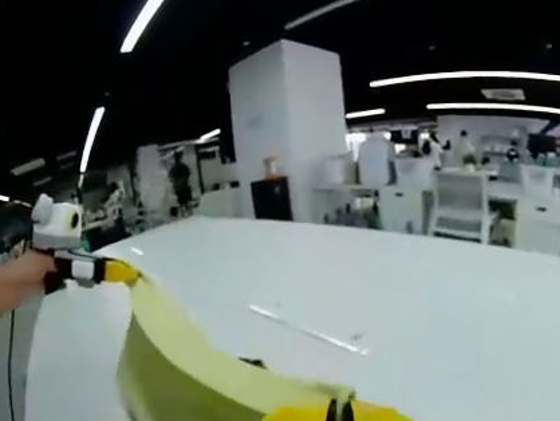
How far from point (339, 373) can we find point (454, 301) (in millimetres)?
283

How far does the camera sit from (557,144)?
3464mm

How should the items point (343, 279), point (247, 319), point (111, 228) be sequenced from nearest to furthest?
point (247, 319), point (343, 279), point (111, 228)

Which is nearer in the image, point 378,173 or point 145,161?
point 378,173

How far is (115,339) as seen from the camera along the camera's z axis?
0.502 m

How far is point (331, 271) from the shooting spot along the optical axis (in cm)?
68.8

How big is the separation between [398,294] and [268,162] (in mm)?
2570

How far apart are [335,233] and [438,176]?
1362 mm

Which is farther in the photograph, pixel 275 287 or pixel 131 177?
pixel 131 177

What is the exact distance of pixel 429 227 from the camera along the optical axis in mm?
2021

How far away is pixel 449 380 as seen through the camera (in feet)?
0.871

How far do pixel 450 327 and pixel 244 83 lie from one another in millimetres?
3473

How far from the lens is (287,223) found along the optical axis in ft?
4.306

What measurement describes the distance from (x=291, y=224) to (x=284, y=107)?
196.0cm

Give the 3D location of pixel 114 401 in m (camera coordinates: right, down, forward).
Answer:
(-0.277, 0.269, 0.314)

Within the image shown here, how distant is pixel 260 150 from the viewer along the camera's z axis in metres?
3.218

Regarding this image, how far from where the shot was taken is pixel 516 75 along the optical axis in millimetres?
3011

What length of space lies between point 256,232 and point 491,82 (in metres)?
5.844

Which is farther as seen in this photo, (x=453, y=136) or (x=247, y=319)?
(x=453, y=136)

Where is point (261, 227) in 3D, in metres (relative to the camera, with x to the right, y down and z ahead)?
(-0.083, 0.076, 1.310)

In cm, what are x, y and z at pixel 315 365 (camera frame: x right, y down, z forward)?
(4.6, 21.9, 35.9)

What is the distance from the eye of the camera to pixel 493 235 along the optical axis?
1.810 meters

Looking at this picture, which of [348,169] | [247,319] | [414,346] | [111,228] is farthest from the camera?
[111,228]
